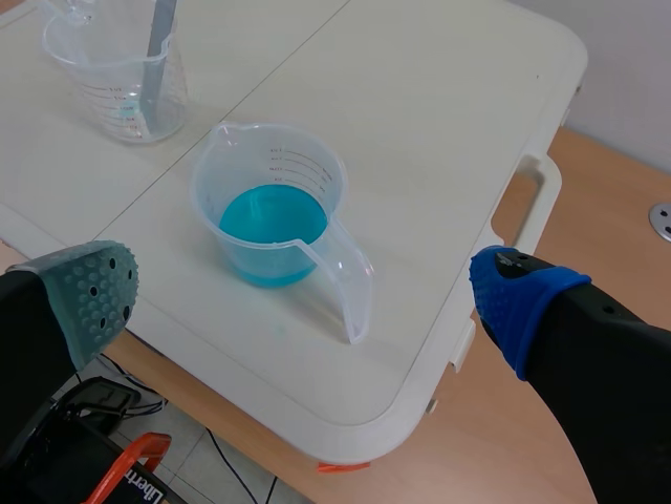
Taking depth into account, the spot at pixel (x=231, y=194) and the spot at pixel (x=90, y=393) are 0.323m apart.
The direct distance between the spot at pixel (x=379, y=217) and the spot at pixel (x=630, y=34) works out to 0.512m.
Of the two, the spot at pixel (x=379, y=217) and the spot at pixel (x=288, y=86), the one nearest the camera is the spot at pixel (x=379, y=217).
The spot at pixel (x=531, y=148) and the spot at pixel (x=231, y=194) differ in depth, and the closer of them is the spot at pixel (x=231, y=194).
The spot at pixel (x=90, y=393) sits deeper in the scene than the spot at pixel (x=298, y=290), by 0.149m.
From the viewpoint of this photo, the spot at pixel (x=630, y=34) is 0.564m away.
